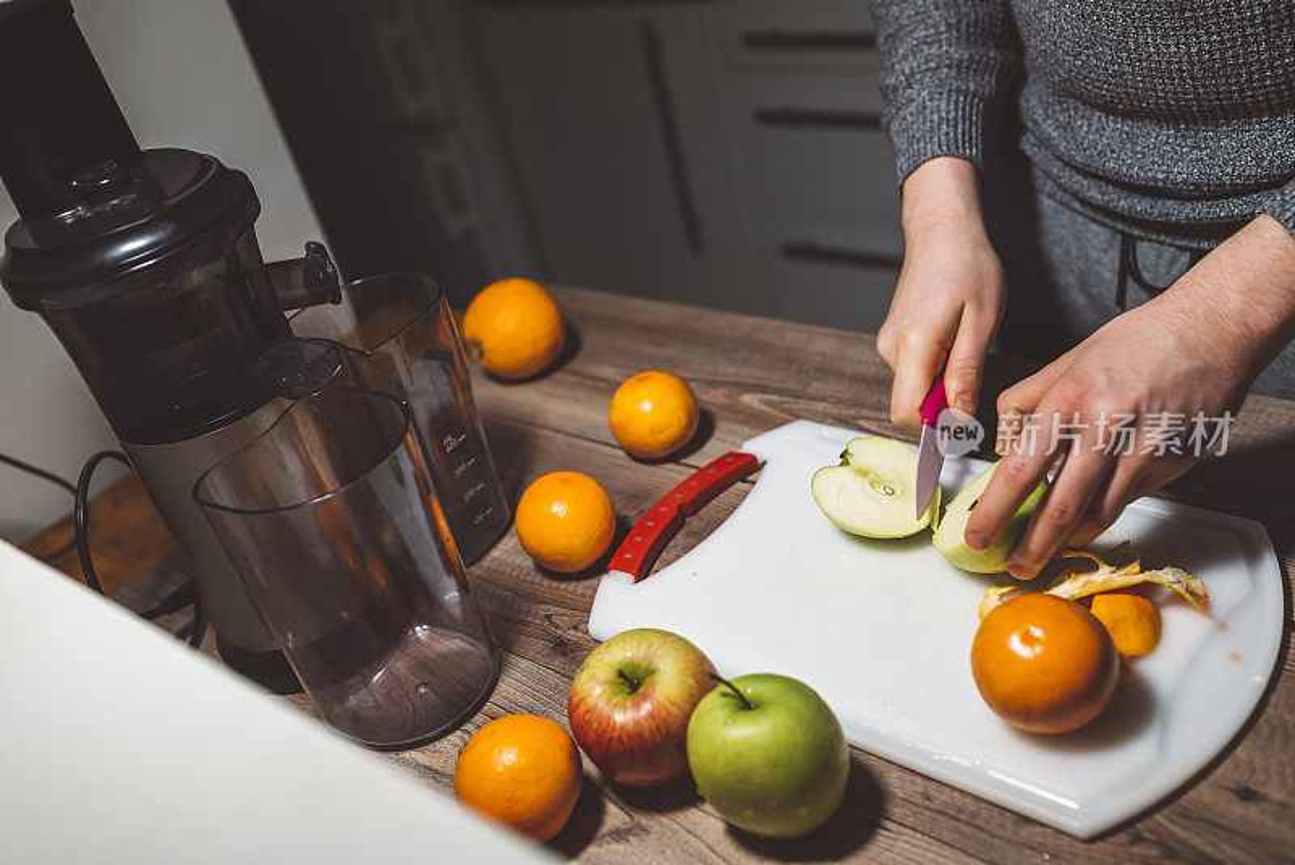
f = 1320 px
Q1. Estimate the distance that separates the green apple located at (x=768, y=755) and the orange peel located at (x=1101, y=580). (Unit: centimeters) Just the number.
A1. 20.2

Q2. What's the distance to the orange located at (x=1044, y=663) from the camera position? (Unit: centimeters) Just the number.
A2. 56.6

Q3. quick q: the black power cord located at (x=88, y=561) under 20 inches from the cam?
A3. no

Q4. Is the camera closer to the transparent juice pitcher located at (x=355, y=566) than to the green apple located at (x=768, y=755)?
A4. no

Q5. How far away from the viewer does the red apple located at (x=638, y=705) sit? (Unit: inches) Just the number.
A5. 23.5

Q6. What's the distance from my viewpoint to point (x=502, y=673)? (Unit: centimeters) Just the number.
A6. 70.4

